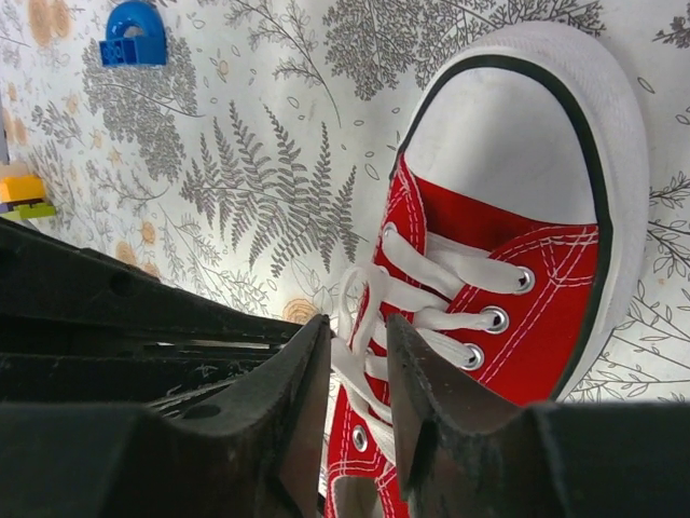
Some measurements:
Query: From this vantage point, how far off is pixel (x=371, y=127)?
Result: ~21.6 cm.
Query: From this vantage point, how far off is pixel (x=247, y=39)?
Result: ~25.3 cm.
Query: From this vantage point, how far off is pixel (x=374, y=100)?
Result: ~21.1 cm.
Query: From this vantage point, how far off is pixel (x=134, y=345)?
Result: ~14.6 cm.
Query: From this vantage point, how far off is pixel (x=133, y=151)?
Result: ~35.8 cm.
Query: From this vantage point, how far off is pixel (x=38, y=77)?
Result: ~43.5 cm.
